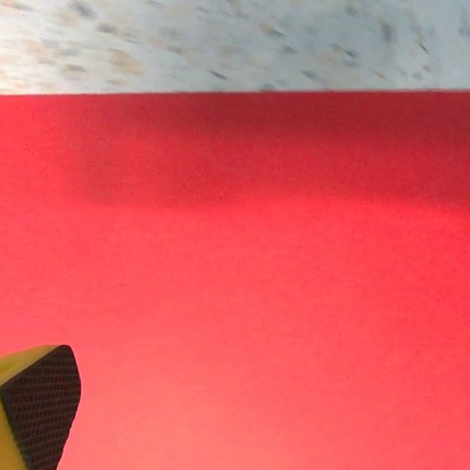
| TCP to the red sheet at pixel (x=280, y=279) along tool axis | 3.7 cm |
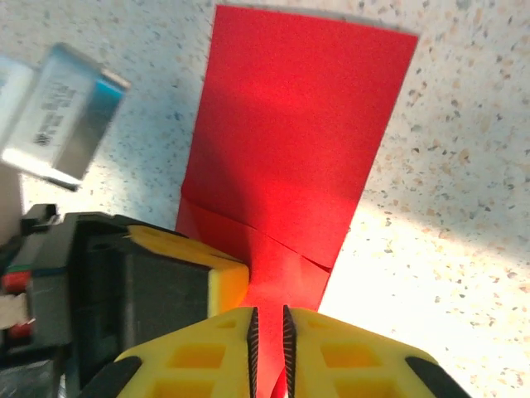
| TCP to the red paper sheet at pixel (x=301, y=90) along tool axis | 8.2 cm |
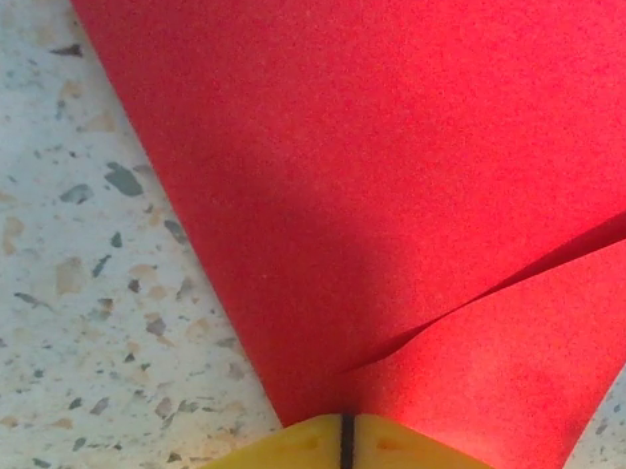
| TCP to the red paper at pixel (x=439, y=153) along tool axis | 1.0 cm |
